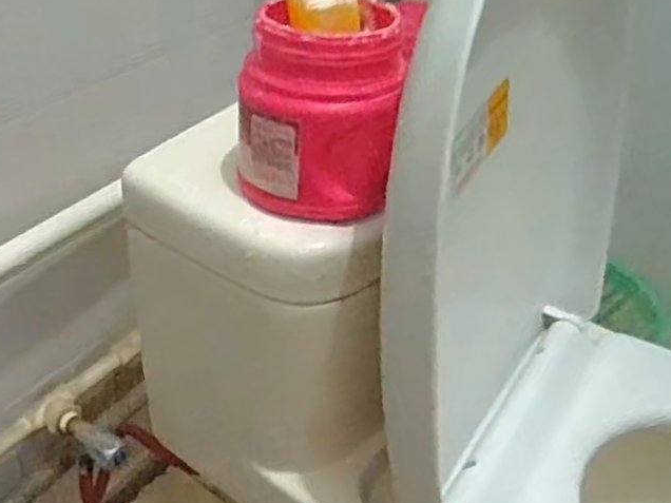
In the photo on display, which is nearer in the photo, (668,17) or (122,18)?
(122,18)

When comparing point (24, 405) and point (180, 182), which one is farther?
point (24, 405)

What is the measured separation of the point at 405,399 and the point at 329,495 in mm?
153

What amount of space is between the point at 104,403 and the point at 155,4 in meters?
0.519

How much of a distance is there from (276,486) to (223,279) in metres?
0.182

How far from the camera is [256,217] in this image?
0.425 metres

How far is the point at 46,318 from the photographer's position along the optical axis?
0.726 m

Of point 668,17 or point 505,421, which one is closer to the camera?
point 505,421

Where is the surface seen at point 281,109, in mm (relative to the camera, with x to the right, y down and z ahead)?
(-31, -77, 389)

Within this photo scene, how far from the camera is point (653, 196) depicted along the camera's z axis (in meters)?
1.121

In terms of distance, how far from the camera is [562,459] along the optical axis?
1.918 ft

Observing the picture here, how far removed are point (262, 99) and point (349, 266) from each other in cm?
11.1

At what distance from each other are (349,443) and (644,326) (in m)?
0.695

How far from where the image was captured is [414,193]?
1.145 feet

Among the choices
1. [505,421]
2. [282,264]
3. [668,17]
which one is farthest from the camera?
[668,17]

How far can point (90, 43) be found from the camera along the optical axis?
24.39 inches

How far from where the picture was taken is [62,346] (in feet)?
2.479

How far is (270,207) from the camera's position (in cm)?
42.5

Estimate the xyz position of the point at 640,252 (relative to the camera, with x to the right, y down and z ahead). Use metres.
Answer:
(0.464, 0.006, 1.162)

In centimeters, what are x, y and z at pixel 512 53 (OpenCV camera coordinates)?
(13.5, -15.5, 58.8)

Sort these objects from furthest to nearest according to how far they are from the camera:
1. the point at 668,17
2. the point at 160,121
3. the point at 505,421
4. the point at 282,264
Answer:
the point at 668,17, the point at 160,121, the point at 505,421, the point at 282,264

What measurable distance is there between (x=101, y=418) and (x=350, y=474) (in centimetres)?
51.2

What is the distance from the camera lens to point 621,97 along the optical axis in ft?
2.003
